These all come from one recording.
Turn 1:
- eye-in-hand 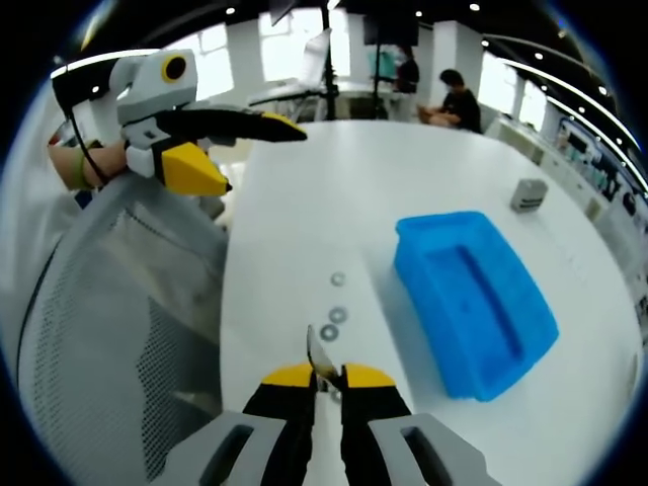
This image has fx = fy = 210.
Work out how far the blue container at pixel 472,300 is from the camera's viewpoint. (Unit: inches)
approximately 7.3in

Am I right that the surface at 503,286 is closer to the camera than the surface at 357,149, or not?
yes

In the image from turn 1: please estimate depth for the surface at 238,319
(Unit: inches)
approximately 7.3in

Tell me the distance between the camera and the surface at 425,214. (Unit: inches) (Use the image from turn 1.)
approximately 10.9in

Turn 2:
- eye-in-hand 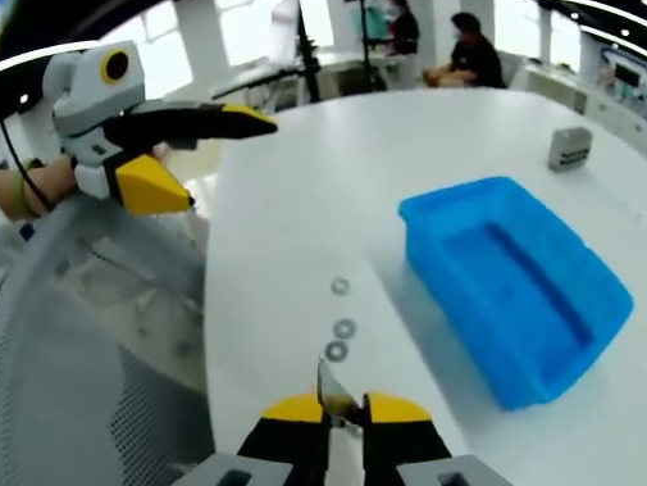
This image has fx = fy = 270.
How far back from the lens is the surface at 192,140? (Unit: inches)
approximately 7.7in

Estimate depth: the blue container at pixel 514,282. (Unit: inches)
approximately 7.2in

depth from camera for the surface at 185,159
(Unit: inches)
approximately 107.6in

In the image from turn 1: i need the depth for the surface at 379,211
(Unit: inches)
approximately 11.0in

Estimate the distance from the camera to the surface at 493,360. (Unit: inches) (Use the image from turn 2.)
approximately 4.8in

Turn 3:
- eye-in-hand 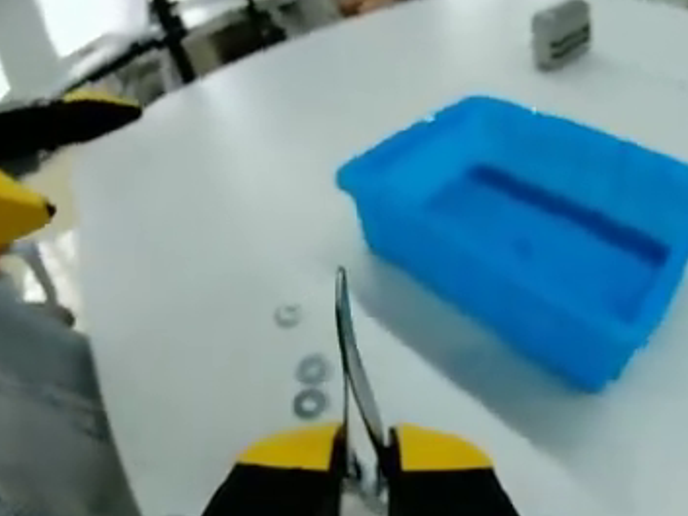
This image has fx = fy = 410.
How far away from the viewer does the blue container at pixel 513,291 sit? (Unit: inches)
approximately 5.8in

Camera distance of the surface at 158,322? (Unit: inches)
approximately 9.5in

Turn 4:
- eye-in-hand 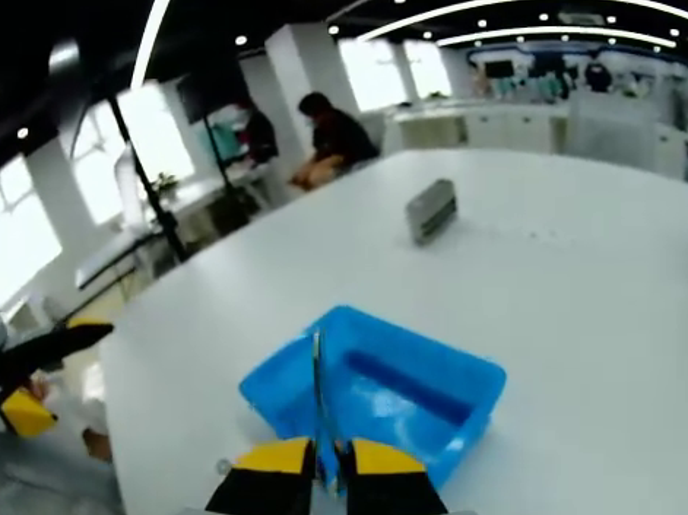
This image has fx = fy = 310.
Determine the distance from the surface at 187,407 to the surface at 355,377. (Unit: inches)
approximately 7.5in

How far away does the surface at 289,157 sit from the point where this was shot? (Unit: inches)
approximately 167.1in

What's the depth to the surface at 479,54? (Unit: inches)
approximately 166.0in

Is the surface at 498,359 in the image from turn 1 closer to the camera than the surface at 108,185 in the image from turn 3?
yes

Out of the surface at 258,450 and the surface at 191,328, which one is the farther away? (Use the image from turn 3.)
the surface at 191,328

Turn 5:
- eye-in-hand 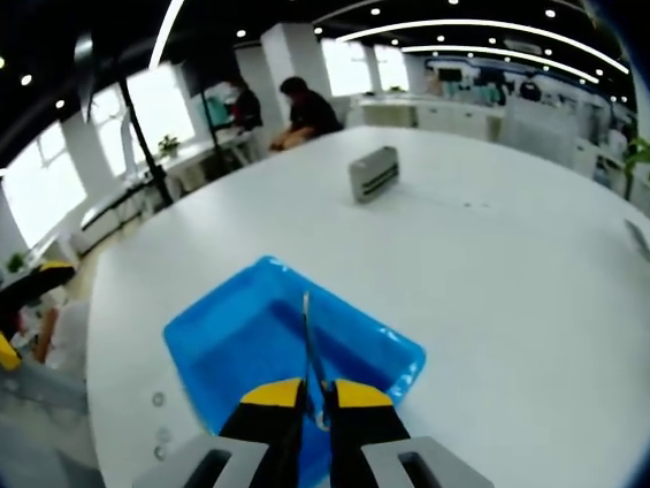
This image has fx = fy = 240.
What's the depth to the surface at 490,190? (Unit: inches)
approximately 14.7in

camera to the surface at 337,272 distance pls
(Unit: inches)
approximately 10.6in

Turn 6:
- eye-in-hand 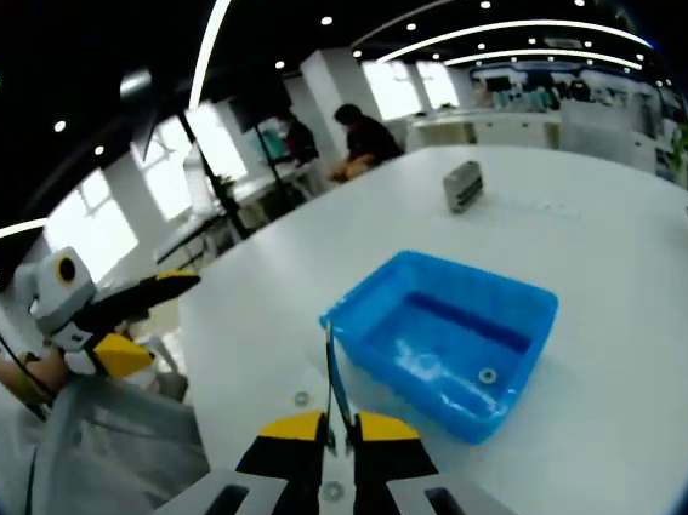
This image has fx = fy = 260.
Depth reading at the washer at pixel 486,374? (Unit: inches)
approximately 6.5in

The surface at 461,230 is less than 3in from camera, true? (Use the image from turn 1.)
no

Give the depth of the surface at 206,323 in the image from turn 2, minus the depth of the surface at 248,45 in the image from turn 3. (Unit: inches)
-81.6in

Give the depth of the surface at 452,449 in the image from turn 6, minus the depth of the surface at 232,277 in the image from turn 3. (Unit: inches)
-5.0in

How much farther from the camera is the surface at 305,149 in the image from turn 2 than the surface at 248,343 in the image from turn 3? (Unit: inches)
8.6in

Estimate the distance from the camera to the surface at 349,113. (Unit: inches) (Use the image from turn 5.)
approximately 78.8in

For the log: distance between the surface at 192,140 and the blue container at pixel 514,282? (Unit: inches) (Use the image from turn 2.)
approximately 11.4in

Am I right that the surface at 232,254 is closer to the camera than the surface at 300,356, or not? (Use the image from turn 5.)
no

